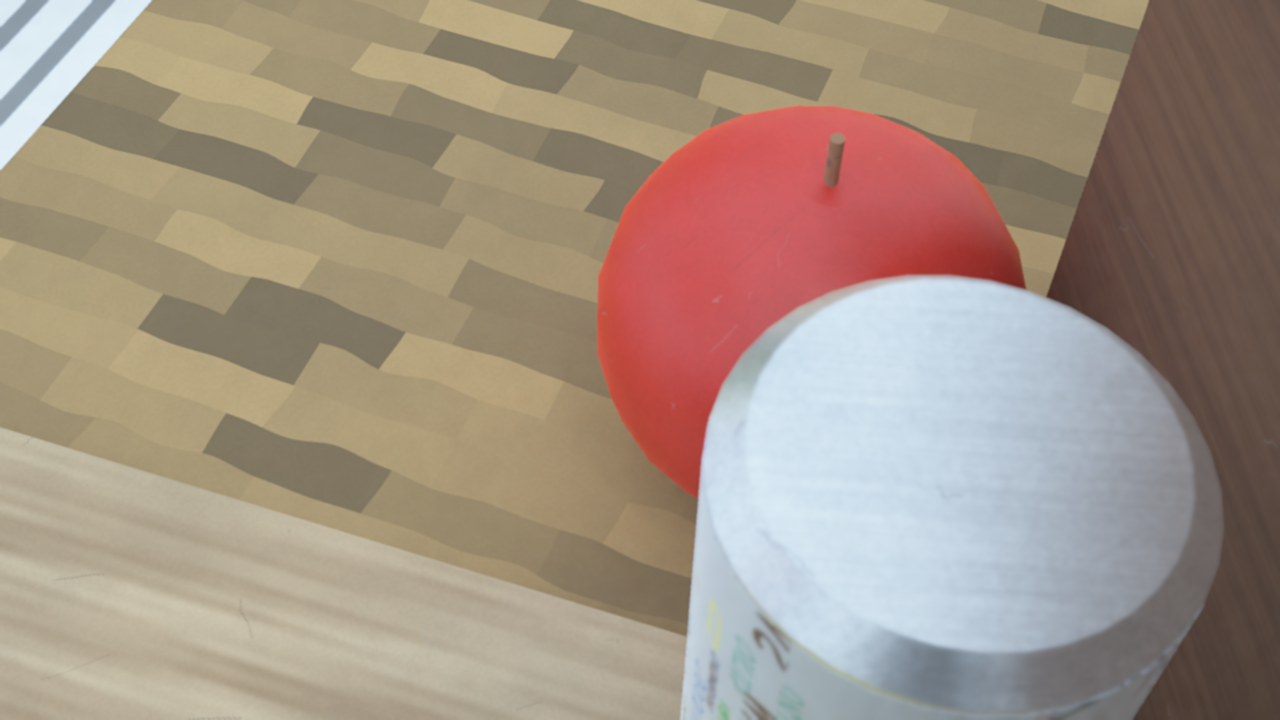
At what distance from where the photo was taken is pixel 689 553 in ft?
1.002

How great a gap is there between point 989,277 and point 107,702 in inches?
6.86

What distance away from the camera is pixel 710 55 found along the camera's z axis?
392 mm

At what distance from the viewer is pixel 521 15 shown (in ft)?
1.312

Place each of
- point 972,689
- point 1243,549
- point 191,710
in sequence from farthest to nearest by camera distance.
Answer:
point 191,710 → point 1243,549 → point 972,689

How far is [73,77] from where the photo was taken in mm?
1431

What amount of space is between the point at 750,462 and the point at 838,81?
0.246 m

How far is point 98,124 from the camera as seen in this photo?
1.227 feet

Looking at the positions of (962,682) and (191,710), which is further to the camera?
(191,710)

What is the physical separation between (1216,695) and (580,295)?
0.160 metres

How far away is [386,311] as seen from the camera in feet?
1.118

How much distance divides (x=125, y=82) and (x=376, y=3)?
0.215ft

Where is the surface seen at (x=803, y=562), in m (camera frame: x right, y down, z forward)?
(0.016, 0.019, 0.150)

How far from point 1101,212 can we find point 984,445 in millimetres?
126

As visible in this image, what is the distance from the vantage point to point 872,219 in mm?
261

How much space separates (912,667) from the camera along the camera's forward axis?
14.6cm

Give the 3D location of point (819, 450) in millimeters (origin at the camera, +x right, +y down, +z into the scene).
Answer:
(18, 9, 158)

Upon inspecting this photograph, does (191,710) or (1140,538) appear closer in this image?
(1140,538)

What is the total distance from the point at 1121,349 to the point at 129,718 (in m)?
0.195

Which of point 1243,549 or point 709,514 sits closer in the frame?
point 709,514

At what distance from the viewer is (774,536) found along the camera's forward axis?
0.152 metres

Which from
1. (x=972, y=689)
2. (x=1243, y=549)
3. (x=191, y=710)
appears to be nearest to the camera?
(x=972, y=689)

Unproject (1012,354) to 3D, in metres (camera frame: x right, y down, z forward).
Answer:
(0.039, -0.001, 0.165)
